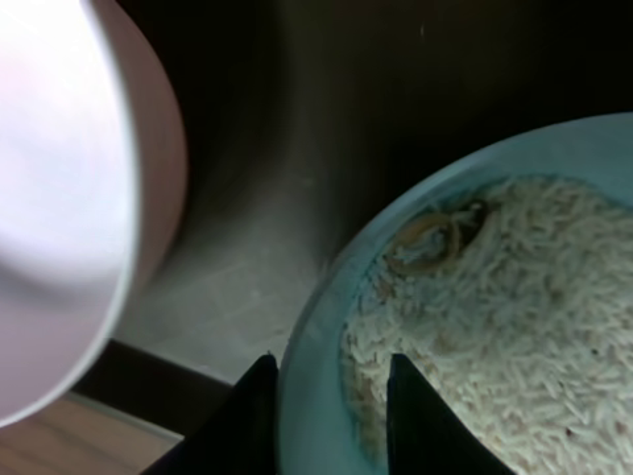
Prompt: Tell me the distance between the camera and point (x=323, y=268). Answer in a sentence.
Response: It's about 0.124 m away.

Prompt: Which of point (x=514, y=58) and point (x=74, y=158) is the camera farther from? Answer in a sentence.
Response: That would be point (x=74, y=158).

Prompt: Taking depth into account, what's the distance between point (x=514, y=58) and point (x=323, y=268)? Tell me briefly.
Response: Best guess: 0.074 m.

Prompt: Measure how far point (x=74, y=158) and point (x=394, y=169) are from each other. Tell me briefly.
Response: About 0.092 m, straight-line.

